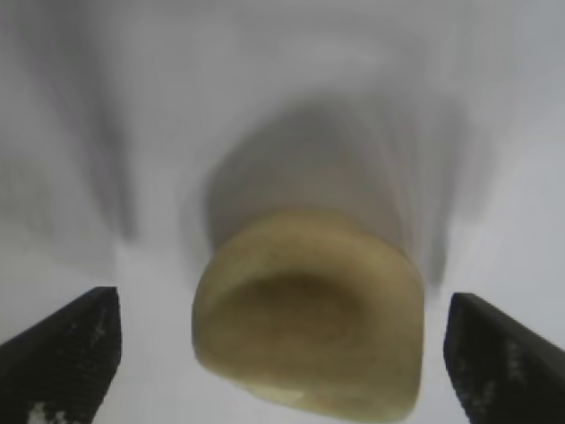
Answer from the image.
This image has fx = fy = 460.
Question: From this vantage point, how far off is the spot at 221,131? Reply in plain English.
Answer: The range from the camera to the spot at 221,131 is 12.6 cm.

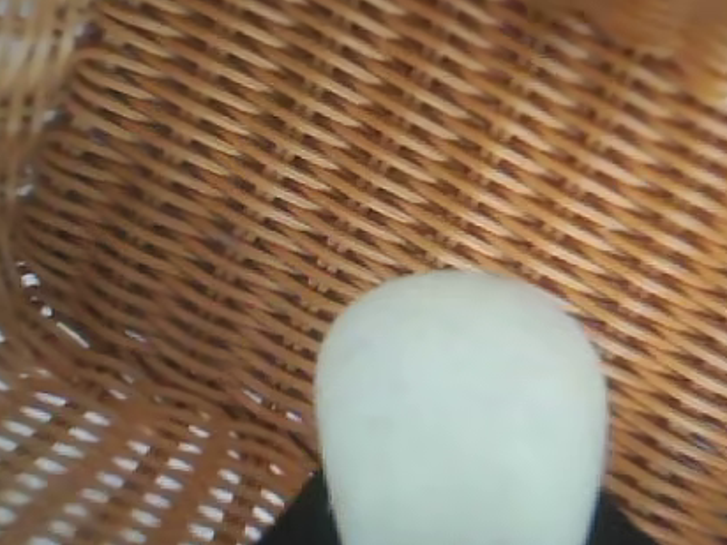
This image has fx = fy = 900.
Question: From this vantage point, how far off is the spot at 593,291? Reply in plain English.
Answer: The range from the camera to the spot at 593,291 is 19.7 cm.

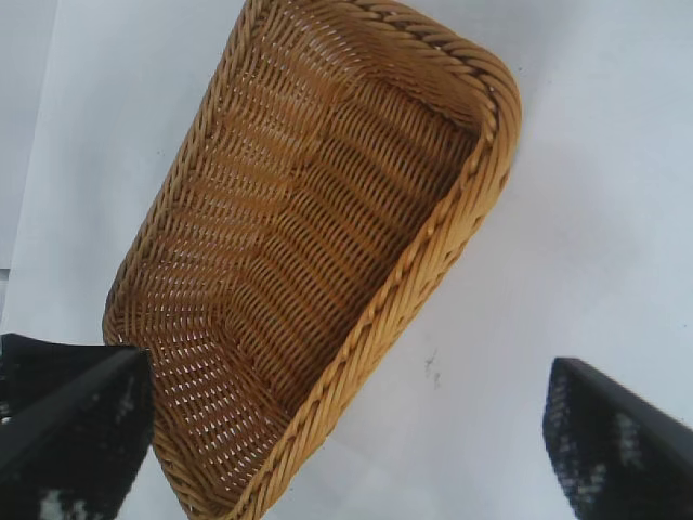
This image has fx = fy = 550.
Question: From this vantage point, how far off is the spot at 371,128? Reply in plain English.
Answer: The range from the camera to the spot at 371,128 is 34.6 cm.

